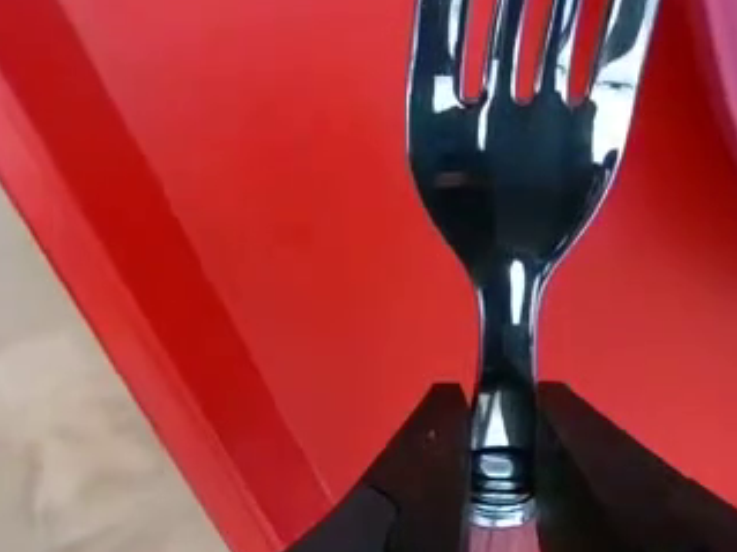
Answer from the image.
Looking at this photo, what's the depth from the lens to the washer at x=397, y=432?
Not in this picture.
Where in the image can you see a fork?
x=516, y=132
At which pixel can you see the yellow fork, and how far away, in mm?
Can't see any yellow fork.
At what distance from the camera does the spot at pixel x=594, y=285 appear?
186 mm.
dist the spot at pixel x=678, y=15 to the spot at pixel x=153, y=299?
134 mm.
